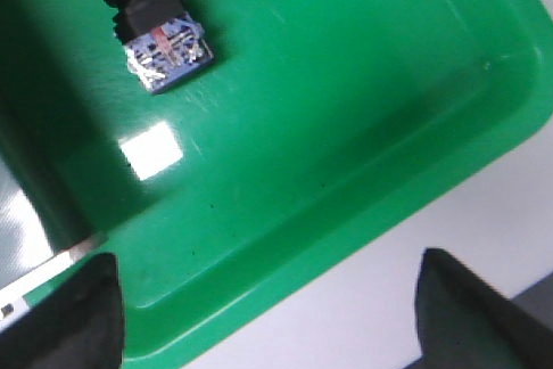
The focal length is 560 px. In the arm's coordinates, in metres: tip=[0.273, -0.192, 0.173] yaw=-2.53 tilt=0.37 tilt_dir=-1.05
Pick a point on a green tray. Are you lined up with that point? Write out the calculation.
Green tray: at (382, 35)
Spot straight below the gripper: (269, 208)
Gap right in the image ≈ 0.058 m
Gap up in the image ≈ 0.085 m
Image right, in the arm's axes = (cos(yaw), sin(yaw)) = (cos(-2.53), sin(-2.53)) = (-0.819, -0.574)
Image up, in the arm's axes = (-sin(yaw), cos(yaw)) = (0.574, -0.819)
Move = gap right × image right + gap up × image up = 0.058 × (-0.819, -0.574) + 0.085 × (0.574, -0.819) = (0.001, -0.103) m
Goal = tip + move = (0.273, -0.192) + (0.001, -0.103) = (0.274, -0.295) m
Distance to move = √(0.001² + (-0.103)²) = 0.103 m
Lined up (within 0.02 m)? 0.103 ≥ 0.02, so no
